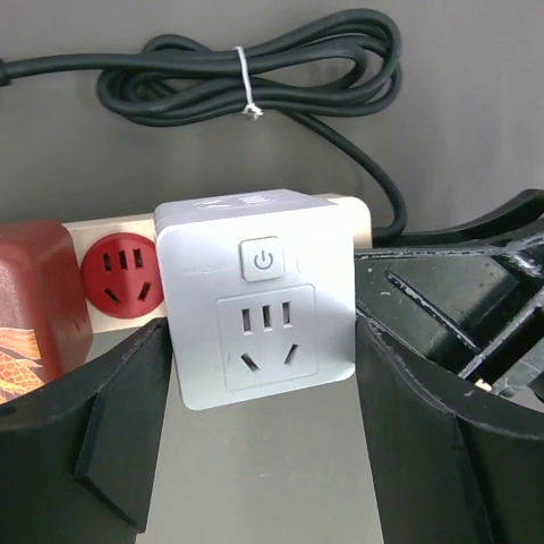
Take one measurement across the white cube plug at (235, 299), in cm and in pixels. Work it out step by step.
Real size: about 5.8 cm
Opposite edges: (167, 309), (354, 282)
Size in the image = sqrt((354 - 167)^2 + (309 - 282)^2) = 189 px
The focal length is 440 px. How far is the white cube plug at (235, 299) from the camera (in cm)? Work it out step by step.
Depth = focal length * real size / size in the image = 440 * 5.8 / 189 = 13.5 cm
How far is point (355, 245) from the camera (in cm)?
20.4
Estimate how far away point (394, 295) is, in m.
0.194
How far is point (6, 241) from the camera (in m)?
0.134
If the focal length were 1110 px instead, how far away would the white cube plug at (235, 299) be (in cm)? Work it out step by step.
Depth = focal length * real size / size in the image = 1110 * 5.8 / 189 = 34.1 cm
